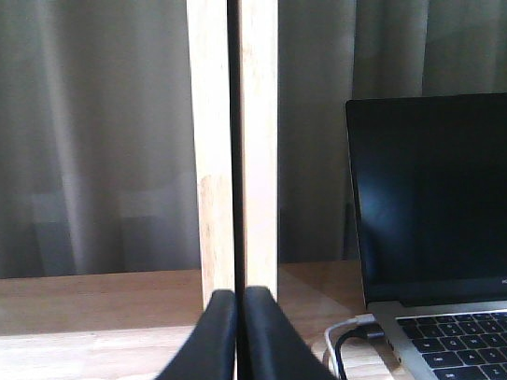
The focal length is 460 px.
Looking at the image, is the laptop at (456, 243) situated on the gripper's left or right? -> Right
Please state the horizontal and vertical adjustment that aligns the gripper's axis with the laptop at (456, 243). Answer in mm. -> Right: 224 mm / down: 138 mm
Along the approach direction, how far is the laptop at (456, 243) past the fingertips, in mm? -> 317 mm
